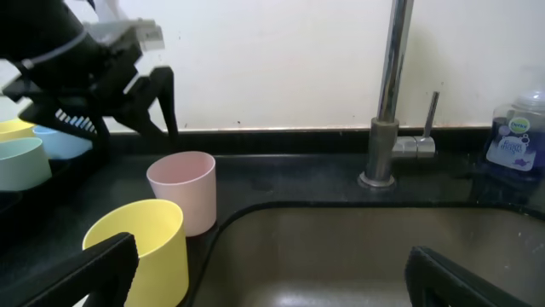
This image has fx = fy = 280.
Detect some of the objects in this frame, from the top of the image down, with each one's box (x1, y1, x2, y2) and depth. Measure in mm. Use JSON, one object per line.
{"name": "metal faucet", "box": [359, 0, 439, 188], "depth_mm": 394}
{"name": "soap bottle", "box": [484, 86, 545, 183], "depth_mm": 425}
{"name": "light green cup", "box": [0, 137, 52, 191], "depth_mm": 377}
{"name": "black tray", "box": [0, 148, 108, 253], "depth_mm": 353}
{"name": "pink cup", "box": [146, 152, 216, 236], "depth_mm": 362}
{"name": "yellow cup", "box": [83, 200, 188, 307], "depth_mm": 225}
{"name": "sink basin", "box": [193, 208, 545, 307], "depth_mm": 421}

